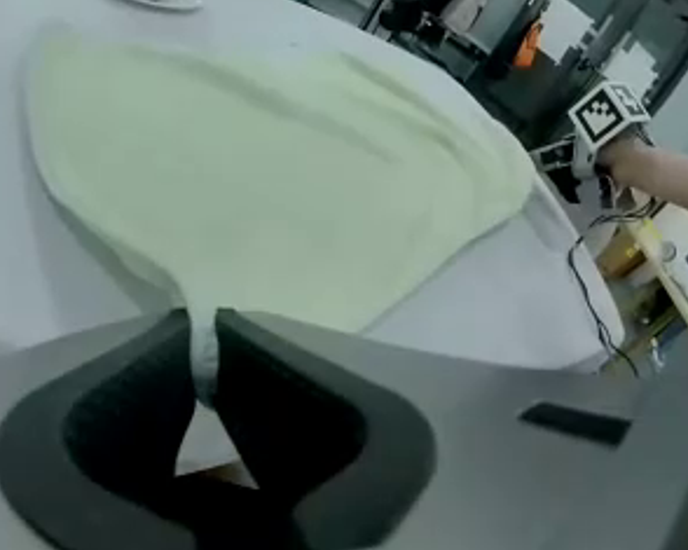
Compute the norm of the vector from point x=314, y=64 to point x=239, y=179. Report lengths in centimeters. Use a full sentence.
A straight line from point x=314, y=64 to point x=239, y=179 would be 28 cm long.

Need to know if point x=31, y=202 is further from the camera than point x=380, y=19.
no

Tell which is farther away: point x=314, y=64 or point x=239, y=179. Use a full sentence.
Comparing how far point x=314, y=64 and point x=239, y=179 are from the camera, the farther is point x=314, y=64.

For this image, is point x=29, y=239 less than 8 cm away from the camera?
no

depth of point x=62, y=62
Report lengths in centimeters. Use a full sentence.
The range from the camera to point x=62, y=62 is 17 cm.

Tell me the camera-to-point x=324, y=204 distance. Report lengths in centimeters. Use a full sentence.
From where the picture was taken, point x=324, y=204 is about 22 cm away.

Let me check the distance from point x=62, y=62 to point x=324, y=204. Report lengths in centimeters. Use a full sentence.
distance from point x=62, y=62 to point x=324, y=204 is roughly 22 cm

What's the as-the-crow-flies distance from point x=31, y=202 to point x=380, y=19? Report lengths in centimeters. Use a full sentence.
In the real scene, point x=31, y=202 and point x=380, y=19 are separated by 338 cm, point to point.

